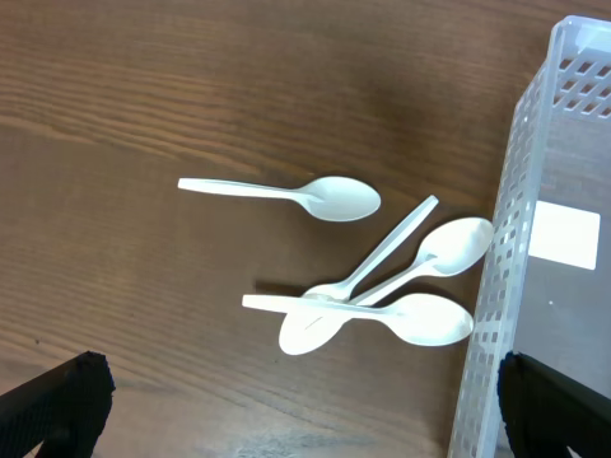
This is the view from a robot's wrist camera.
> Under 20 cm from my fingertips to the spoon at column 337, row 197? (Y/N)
N.
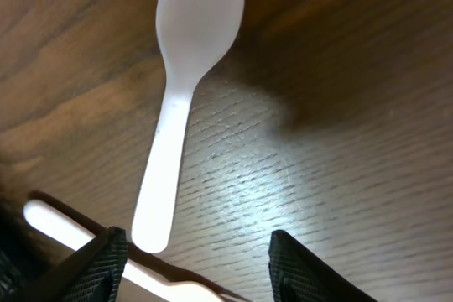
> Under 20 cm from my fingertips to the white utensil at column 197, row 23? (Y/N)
Y.
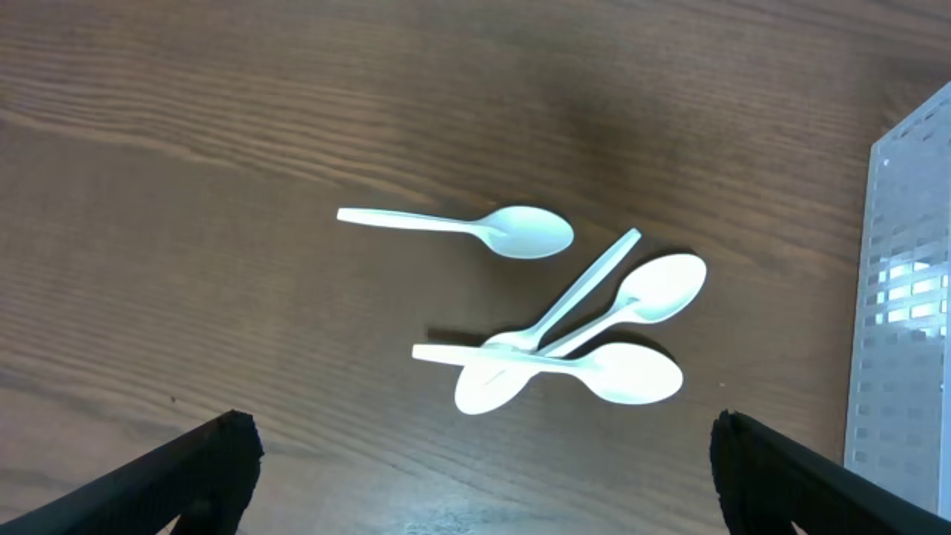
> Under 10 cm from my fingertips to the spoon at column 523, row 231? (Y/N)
N.
